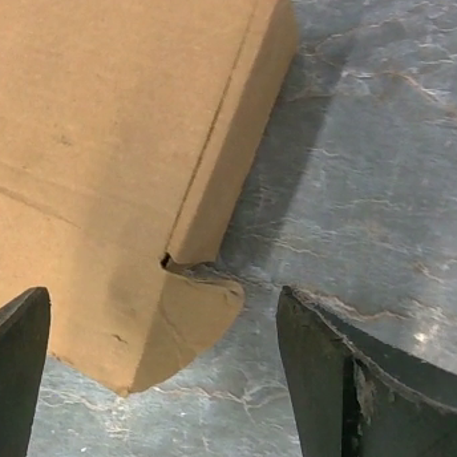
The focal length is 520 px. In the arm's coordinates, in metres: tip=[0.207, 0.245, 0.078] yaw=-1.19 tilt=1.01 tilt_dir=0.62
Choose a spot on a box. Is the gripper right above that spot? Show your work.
Box: at (43, 110)
Going straight down, the gripper lands at: (184, 299)
Offset right in the picture ≈ -0.048 m
Offset up in the picture ≈ 0.066 m
Picture right, in the arm's axes = (cos(yaw), sin(yaw)) = (cos(-1.19), sin(-1.19)) = (0.372, -0.928)
Picture up, in the arm's axes = (-sin(yaw), cos(yaw)) = (0.928, 0.372)
Move = offset right × picture right + offset up × picture up = -0.048 × (0.372, -0.928) + 0.066 × (0.928, 0.372) = (0.043, 0.069) m
New position = tip + move = (0.207, 0.245) + (0.043, 0.069) = (0.250, 0.314) m
Length of the move = √(0.043² + 0.069²) = 0.081 m
Lined up (within 0.02 m)? 0.081 ≥ 0.02, so no
